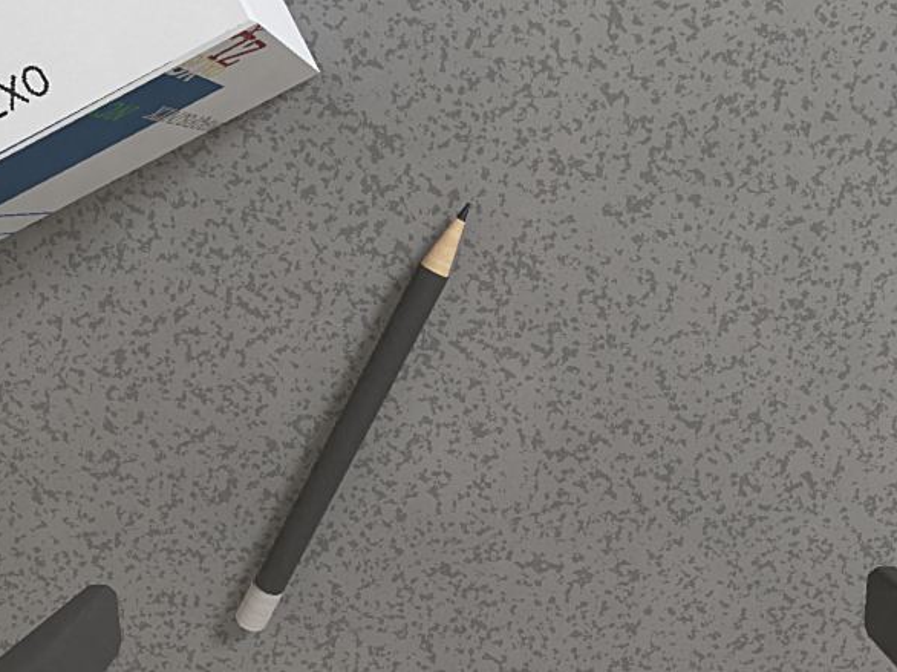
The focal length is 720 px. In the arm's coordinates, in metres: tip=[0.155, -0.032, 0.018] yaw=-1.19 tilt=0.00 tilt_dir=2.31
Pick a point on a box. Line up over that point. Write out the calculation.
Box: pixel (20, 84)
Going straight down, the gripper lands at: (481, 429)
Error right in the picture ≈ -0.074 m
Error up in the picture ≈ 0.077 m
Picture right, in the arm's axes = (cos(yaw), sin(yaw)) = (cos(-1.19), sin(-1.19)) = (0.372, -0.928)
Picture up, in the arm's axes = (-sin(yaw), cos(yaw)) = (0.928, 0.372)
Move = error right × picture right + error up × picture up = -0.074 × (0.372, -0.928) + 0.077 × (0.928, 0.372) = (0.044, 0.097) m
New position = tip + move = (0.155, -0.032) + (0.044, 0.097) = (0.199, 0.065) m
Distance to move = √(0.044² + 0.097²) = 0.107 m
Lined up to begin with (within 0.02 m)? 0.107 ≥ 0.02, so no
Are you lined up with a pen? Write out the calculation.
Pen: pixel (351, 429)
Going straight down, the gripper lands at: (481, 429)
Error right in the picture ≈ -0.031 m
Error up in the picture ≈ 0.004 m
Picture right, in the arm's axes = (cos(yaw), sin(yaw)) = (cos(-1.19), sin(-1.19)) = (0.372, -0.928)
Picture up, in the arm's axes = (-sin(yaw), cos(yaw)) = (0.928, 0.372)
Move = error right × picture right + error up × picture up = -0.031 × (0.372, -0.928) + 0.004 × (0.928, 0.372) = (-0.008, 0.030) m
New position = tip + move = (0.155, -0.032) + (-0.008, 0.030) = (0.147, -0.002) m
Distance to move = √((-0.008)² + 0.030²) = 0.031 m
Lined up (within 0.02 m)? 0.031 ≥ 0.02, so no
